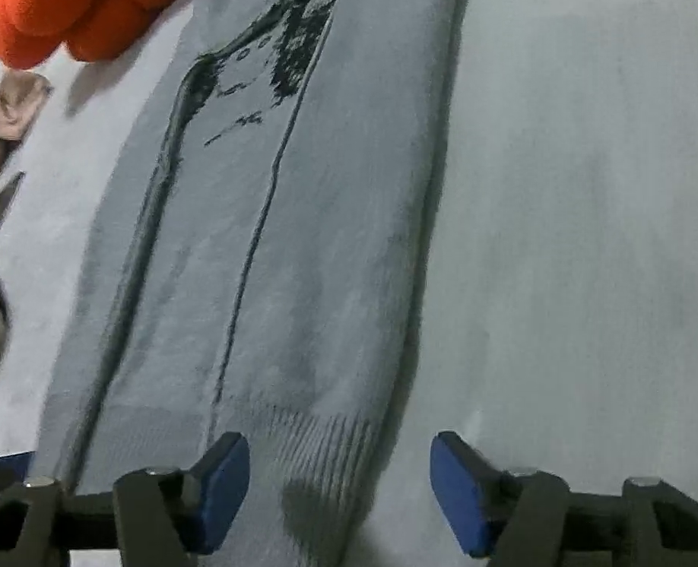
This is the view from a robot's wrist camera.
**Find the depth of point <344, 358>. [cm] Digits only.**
18.4

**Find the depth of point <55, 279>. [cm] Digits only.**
43.4

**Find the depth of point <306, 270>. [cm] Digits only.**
21.5

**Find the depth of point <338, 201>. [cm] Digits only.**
21.9

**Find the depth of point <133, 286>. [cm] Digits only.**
29.5

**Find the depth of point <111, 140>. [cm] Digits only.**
49.9

